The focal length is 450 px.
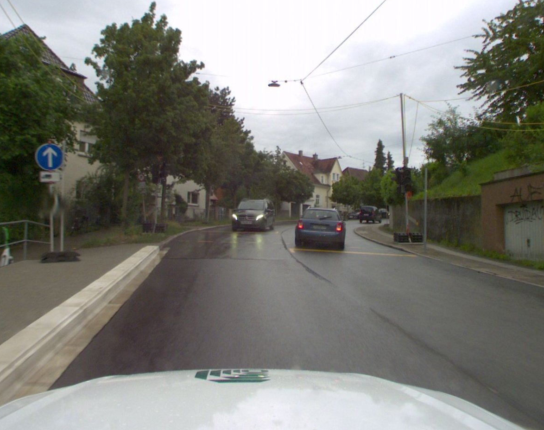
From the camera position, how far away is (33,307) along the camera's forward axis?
5.27m

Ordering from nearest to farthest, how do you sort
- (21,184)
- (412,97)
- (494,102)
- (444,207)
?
(21,184) → (412,97) → (444,207) → (494,102)

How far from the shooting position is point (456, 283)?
9520 mm

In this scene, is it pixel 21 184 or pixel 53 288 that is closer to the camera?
pixel 53 288

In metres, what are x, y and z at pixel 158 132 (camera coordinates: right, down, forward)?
(-4.37, -3.06, 16.47)

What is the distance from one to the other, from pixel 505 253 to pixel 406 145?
570 centimetres

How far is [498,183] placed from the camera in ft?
50.9

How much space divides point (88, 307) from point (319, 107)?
14909 mm

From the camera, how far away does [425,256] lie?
48.5ft

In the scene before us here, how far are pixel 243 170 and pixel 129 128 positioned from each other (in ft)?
77.2

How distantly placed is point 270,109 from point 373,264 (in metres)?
9.35

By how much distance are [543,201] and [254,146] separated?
25649 mm

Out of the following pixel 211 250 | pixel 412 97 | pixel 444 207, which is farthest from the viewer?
pixel 444 207

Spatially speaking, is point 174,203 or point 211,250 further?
point 174,203

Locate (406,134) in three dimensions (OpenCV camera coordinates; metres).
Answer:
(5.30, -3.23, 18.82)

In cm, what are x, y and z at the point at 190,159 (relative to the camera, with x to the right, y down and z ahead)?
(-440, -287, 2317)

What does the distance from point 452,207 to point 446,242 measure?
57.0 inches

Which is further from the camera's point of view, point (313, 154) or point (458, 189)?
point (313, 154)

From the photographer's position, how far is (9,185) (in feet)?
45.6

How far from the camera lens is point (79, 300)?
578 centimetres

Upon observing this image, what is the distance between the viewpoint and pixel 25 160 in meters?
15.6

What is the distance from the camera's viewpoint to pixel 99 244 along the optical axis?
14.4 meters

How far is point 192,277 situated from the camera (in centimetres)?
878
